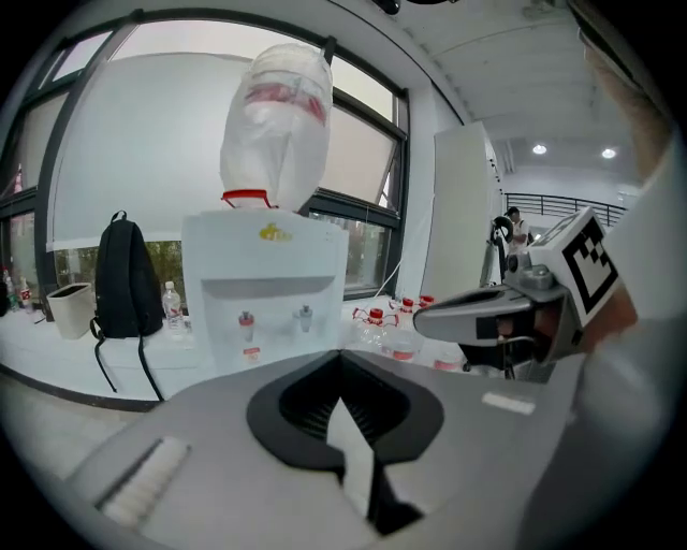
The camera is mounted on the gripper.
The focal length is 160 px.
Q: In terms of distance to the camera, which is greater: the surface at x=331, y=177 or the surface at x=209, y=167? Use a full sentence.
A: Between the surface at x=331, y=177 and the surface at x=209, y=167, the greater distance from the camera belongs to the surface at x=331, y=177.
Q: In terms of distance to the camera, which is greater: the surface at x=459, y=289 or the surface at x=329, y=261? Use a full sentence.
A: Between the surface at x=459, y=289 and the surface at x=329, y=261, the greater distance from the camera belongs to the surface at x=459, y=289.
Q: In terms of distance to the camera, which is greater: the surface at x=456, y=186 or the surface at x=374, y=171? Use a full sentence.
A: Between the surface at x=456, y=186 and the surface at x=374, y=171, the greater distance from the camera belongs to the surface at x=374, y=171.
